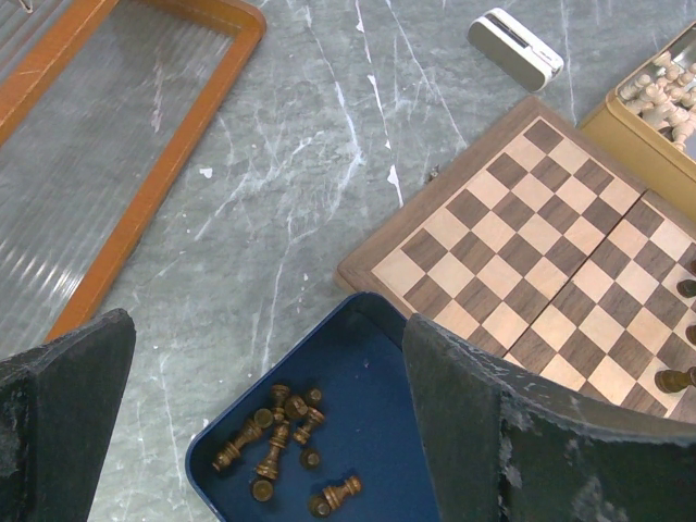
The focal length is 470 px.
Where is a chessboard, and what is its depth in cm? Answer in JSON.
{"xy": [484, 245], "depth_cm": 40.7}
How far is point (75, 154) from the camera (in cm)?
43.1
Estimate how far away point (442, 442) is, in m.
0.110
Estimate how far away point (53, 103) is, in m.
0.448
